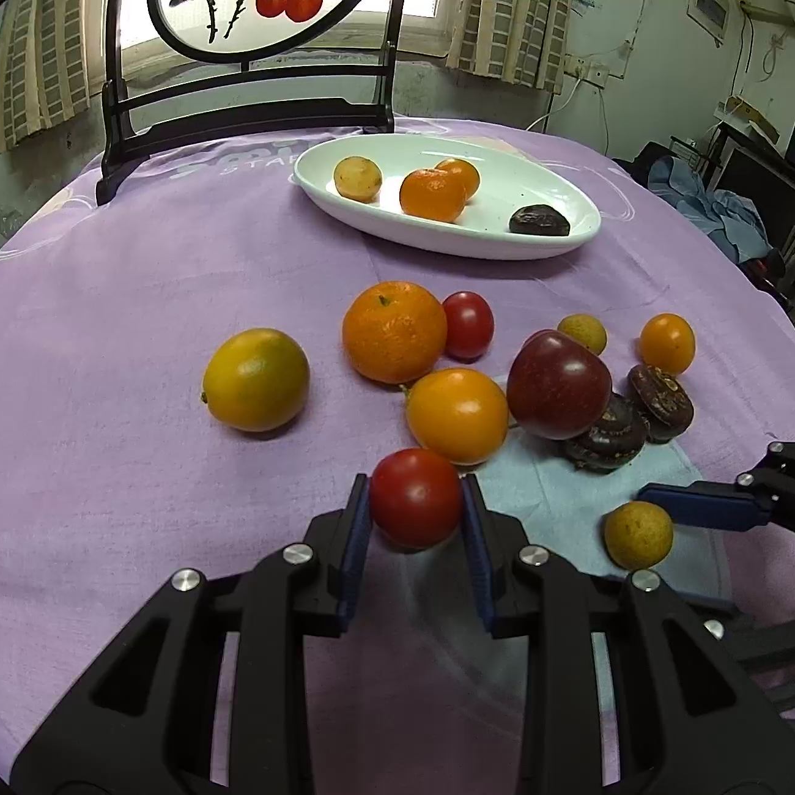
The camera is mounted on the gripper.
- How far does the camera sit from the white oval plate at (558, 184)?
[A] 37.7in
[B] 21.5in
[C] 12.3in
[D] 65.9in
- C
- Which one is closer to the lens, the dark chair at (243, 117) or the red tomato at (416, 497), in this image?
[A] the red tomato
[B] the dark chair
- A
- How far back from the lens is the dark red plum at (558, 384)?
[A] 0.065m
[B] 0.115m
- B
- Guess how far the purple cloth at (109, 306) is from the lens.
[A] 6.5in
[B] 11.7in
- A
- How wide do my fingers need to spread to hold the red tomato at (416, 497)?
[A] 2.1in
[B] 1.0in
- B
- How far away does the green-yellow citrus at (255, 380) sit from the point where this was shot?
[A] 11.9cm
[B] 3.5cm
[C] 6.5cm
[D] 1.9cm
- A
